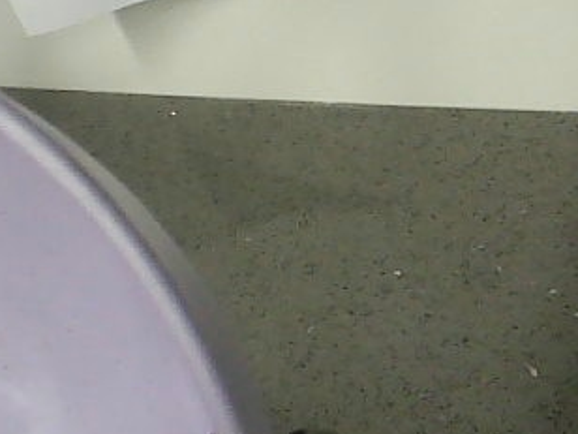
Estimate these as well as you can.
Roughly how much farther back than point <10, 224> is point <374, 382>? 38.0cm
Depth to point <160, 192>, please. 65.8cm
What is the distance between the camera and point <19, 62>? 76.8cm
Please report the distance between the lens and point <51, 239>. 12.8cm
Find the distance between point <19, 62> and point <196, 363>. 71.6cm
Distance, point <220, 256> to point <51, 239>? 47.5cm
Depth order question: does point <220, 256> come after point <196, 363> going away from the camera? Yes
